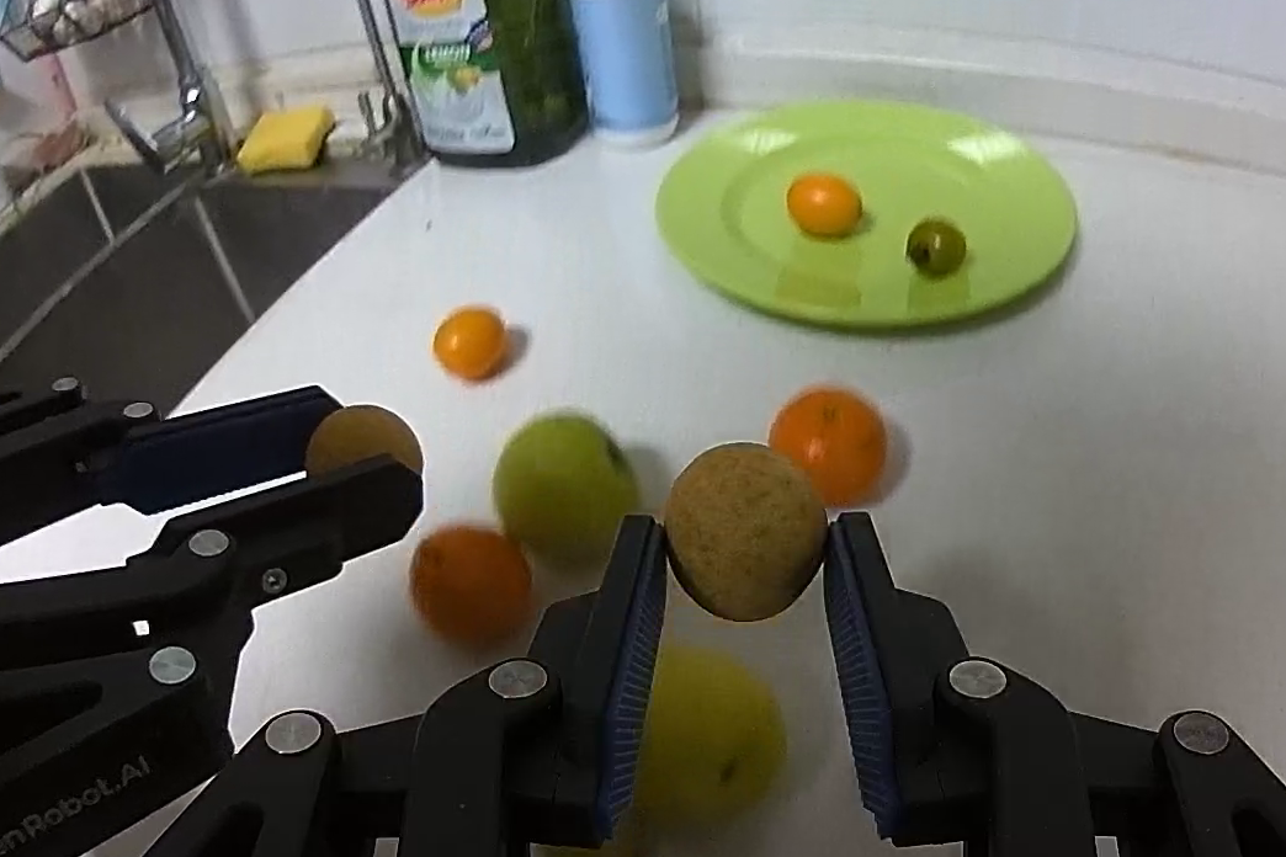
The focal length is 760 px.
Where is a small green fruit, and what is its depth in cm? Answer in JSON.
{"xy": [564, 486], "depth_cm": 23.0}
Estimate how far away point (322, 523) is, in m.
0.12
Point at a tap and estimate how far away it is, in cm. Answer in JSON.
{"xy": [202, 131], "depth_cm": 58.9}
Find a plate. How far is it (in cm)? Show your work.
Position in the image: (914, 164)
Edge pixels: (656, 207), (1076, 223)
Span in pixels = √((1076 − 656)² + (223 − 207)²) = 420 px
Real span ≈ 22.0 cm
Distance = focal length × real span / span in pixels = 760 × 22.0 / 420 = 39.8 cm
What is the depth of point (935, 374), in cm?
31.3
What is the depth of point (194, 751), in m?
0.06
